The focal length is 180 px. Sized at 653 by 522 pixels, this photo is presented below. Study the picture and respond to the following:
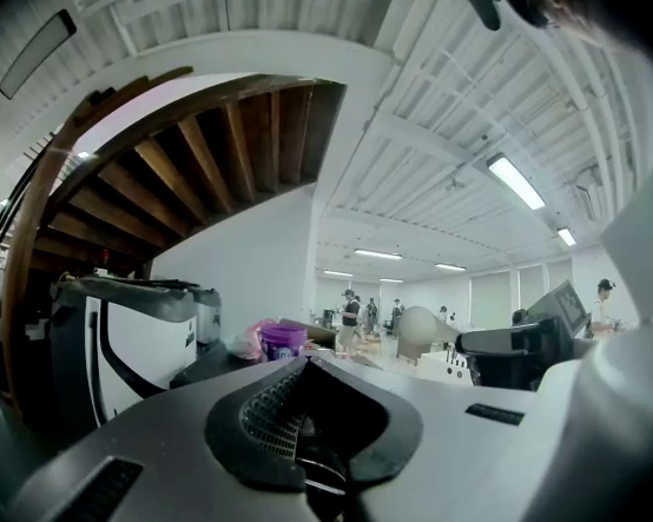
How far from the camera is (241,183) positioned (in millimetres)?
1455

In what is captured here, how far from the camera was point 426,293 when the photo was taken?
552.1cm

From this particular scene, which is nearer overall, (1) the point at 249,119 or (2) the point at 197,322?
(1) the point at 249,119

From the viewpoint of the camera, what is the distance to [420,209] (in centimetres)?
265.5

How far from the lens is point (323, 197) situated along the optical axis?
2184mm

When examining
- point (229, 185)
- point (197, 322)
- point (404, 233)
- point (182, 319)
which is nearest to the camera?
point (182, 319)

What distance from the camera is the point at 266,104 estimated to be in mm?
867

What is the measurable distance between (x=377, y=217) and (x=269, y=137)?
227.8cm

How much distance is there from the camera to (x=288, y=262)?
188.8cm

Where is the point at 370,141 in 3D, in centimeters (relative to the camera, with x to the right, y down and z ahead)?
(38.9, -100.0, 134.8)

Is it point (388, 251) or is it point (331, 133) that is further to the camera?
point (388, 251)

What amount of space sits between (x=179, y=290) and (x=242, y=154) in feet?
3.57

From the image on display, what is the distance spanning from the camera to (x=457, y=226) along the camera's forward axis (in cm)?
299.1

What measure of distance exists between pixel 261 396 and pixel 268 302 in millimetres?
1829

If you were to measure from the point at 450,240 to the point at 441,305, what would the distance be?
266.1 cm

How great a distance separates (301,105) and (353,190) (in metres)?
1.46

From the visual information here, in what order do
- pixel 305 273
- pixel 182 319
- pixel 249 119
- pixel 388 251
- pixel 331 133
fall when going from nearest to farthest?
pixel 182 319 → pixel 249 119 → pixel 331 133 → pixel 305 273 → pixel 388 251

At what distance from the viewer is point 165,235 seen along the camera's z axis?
1444 millimetres

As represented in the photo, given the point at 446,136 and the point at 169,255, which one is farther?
the point at 169,255

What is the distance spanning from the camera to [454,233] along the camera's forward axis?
331.5 cm

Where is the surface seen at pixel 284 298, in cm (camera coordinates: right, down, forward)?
(-43.9, 40.0, 181.7)

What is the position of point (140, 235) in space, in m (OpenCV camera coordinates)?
(-1.639, -0.256, 1.095)

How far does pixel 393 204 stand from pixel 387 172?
734 mm
